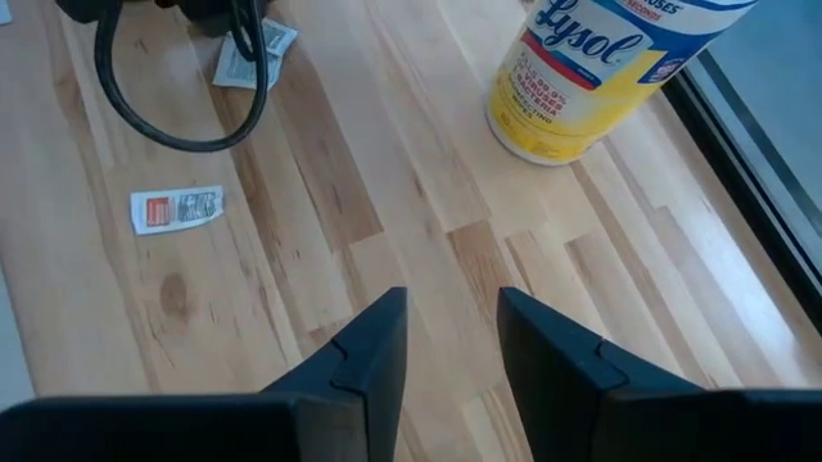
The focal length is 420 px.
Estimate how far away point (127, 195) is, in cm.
29.8
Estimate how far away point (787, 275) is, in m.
0.37
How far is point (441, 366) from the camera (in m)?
0.30
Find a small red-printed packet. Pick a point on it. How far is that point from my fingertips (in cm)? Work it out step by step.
Where the fingertips would meet: pixel (459, 301), depth ~ 10.9 cm
Small red-printed packet: pixel (177, 208), depth ~ 30.1 cm
Ahead = object depth - fingertip depth = 30.1 - 10.9 = 19.2 cm
Right of the fingertips ~ -18.6 cm
Down from the fingertips ~ -3.5 cm
Total distance = sqrt(ahead**2 + right**2 + down**2) = sqrt(19.2**2 + (-18.6)**2 + (-3.5)**2) = 27.0 cm
